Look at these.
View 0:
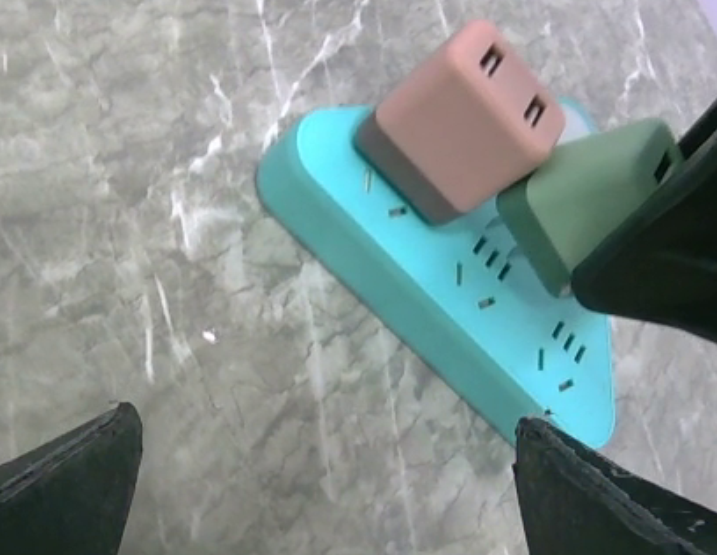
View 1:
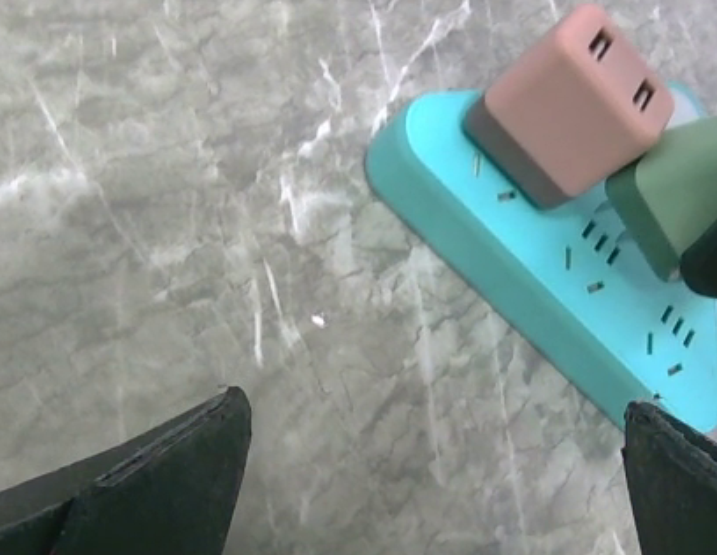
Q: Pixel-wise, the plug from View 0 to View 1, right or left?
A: Right
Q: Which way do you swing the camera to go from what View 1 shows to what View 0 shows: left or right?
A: Right
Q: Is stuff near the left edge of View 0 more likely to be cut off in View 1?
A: No
